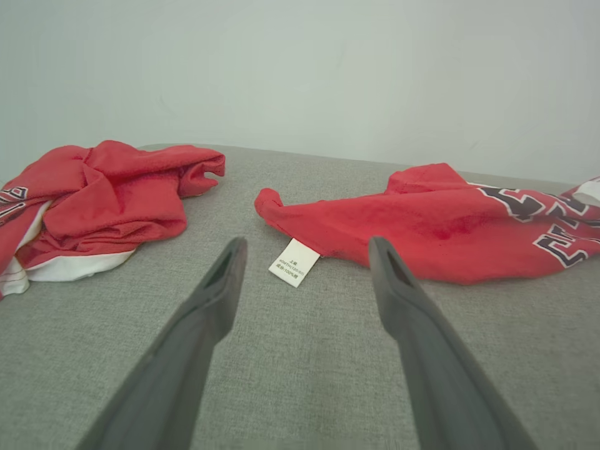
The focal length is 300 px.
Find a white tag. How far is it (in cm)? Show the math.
Location: (294, 263)
Opposite edges: (282, 279), (306, 246)
Apparent size = √((306 − 282)² + (279 − 246)²) = 41 px
Physical size ≈ 3.3 cm
Depth = focal length × physical size / apparent size = 300 × 3.3 / 41 = 24.1 cm
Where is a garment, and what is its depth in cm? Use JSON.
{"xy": [91, 202], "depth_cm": 23.1}
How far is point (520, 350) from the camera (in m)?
0.195
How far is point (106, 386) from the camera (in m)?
0.168
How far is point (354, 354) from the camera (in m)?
0.188
